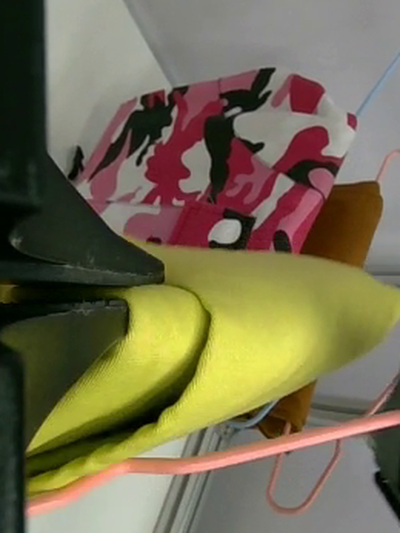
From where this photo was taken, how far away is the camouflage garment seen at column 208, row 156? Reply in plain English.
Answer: Maybe 21.7 inches.
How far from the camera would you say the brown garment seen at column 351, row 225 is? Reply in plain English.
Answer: Depth: 21.9 inches.
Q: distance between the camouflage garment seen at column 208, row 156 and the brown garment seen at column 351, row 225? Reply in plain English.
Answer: Around 5.8 inches, point to point.
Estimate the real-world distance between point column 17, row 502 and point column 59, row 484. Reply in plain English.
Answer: ~4.3 inches
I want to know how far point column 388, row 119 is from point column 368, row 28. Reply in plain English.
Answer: It comes to 4.9 inches.
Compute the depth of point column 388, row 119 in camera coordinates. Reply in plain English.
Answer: 29.6 inches.
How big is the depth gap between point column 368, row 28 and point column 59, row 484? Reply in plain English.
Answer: 21.0 inches more distance.
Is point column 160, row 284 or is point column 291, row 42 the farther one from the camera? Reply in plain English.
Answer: Point column 291, row 42.
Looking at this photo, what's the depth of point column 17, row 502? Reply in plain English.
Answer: Depth: 1.3 inches.
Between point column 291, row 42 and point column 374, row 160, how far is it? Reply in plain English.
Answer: Roughly 7.9 inches.
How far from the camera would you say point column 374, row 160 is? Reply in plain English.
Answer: About 32.0 inches from the camera.
